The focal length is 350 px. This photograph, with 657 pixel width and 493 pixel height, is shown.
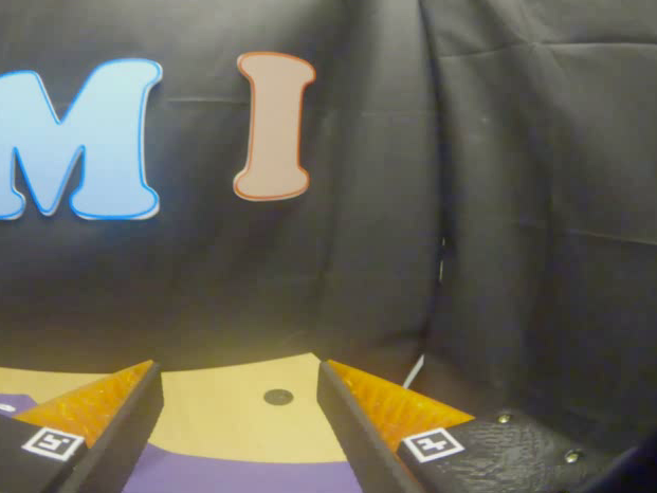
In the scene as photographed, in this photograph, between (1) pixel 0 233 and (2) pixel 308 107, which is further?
(2) pixel 308 107

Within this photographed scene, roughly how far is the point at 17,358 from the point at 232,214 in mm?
597

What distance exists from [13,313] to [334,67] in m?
0.900

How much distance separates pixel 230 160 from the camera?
58.5 cm

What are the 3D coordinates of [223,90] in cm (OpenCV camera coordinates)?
(-18.2, -32.5, 54.2)

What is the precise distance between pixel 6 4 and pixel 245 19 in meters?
0.545

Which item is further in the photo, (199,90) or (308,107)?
(308,107)

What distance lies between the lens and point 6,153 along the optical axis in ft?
1.213

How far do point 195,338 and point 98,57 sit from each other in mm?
657

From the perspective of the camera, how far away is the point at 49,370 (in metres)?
0.496

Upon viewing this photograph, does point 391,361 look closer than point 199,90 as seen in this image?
No

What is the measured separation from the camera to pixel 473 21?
575 mm

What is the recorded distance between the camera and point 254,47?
1.790 feet

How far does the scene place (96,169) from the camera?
0.463m

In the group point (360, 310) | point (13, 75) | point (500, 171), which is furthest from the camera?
point (360, 310)

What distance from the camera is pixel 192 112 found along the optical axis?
524mm

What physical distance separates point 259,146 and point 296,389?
1.674ft

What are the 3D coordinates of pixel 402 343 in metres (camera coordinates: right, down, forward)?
(0.197, 0.279, 0.828)

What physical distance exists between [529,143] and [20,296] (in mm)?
1035

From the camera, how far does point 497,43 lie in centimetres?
55.0

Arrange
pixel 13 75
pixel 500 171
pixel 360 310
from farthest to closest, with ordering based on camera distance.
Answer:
pixel 360 310
pixel 500 171
pixel 13 75

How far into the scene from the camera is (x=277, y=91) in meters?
0.587

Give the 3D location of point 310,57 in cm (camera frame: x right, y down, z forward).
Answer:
(-1.8, -44.4, 61.4)
